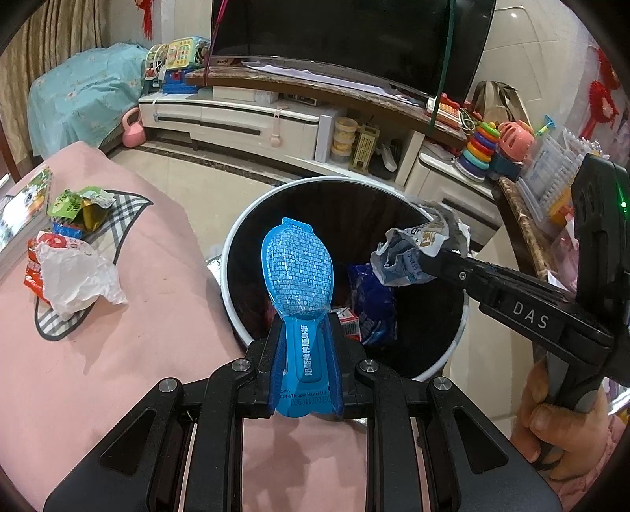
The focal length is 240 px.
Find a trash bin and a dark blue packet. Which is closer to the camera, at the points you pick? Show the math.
Trash bin: at (236, 236), depth ≈ 18.5 cm
Dark blue packet: at (372, 307), depth ≈ 24.7 cm
Compare the depths: 18.5 < 24.7
Closer to the camera: trash bin
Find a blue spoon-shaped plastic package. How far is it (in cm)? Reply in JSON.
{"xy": [297, 268], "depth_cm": 11.9}
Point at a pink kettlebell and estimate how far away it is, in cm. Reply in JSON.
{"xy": [132, 128], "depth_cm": 107.1}
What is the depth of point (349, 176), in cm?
93.8
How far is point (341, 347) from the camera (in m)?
0.088
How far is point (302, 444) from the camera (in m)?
0.118
